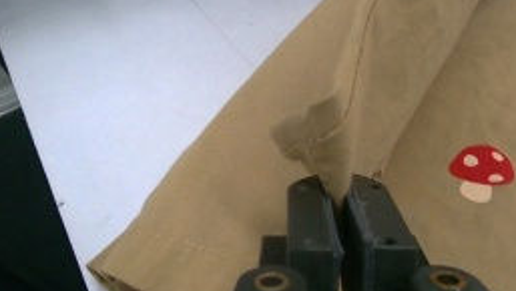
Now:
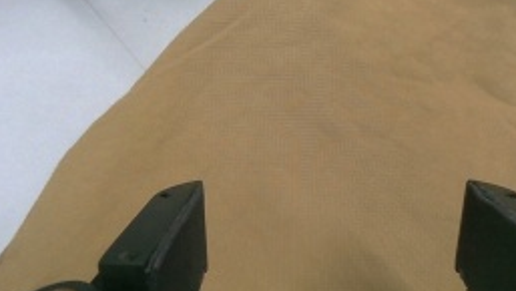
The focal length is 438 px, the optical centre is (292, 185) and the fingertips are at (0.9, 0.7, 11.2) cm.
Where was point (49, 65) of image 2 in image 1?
[167, 60]
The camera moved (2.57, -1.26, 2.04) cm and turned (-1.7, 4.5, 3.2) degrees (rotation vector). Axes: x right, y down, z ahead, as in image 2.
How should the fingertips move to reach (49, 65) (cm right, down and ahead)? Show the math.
Same point in image 1: (167, 60)
Lens distortion: small
Without the rotation = (167, 60) rotated by (1.7, -4.5, -3.2) degrees = (120, 51)
Disparity in x = 120 − 49 = 71 px
Pixels from centre = 120 − 292 = -172 px
Depth = (focal length × move right − pixels from centre × move ahead) / disparity = (438 × 2.57 − (-172) × 2.04) / 71 = (1125.66 − (-350.88)) / 71 = 1476.54 / 71 = 20.8 cm
Right of the camera ≈ -11.7 cm
Down from the camera ≈ -5.8 cm
Offset = (right, down, depth) − fingertips = (-11.7, -5.8, 20.8) − (0.9, 0.7, 11.2) = (-12.6, -6.5, 9.6) cm
Between the fingers? no
